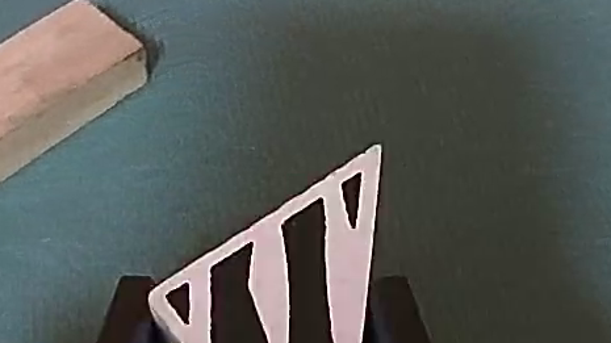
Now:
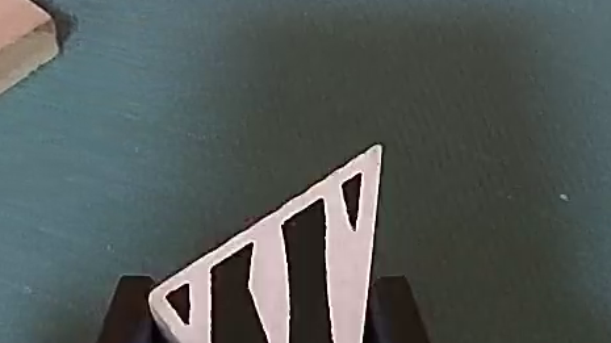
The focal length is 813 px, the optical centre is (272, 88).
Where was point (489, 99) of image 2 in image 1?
[596, 145]
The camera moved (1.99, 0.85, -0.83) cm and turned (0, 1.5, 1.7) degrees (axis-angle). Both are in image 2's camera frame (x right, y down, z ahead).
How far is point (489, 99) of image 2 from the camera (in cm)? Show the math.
Same point in image 1: (596, 145)
Lens distortion: too large to triangulate
Depth by eye ≈ 19.0 cm
